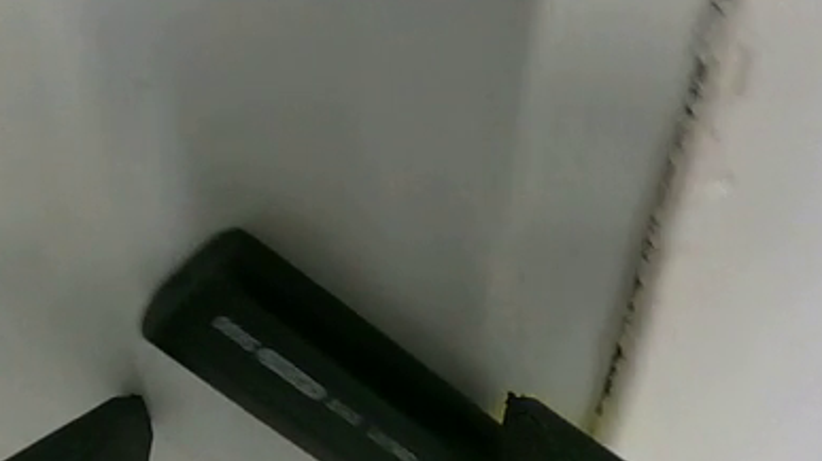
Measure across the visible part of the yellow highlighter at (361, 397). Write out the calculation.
Real size ≈ 2.5 cm
Endpoints: (318, 459), (398, 346)
Size in pixels = √((398 - 318)² + (459 - 346)²) = 138 px
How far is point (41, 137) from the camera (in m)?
0.12
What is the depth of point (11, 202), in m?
0.12
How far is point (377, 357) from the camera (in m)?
0.14
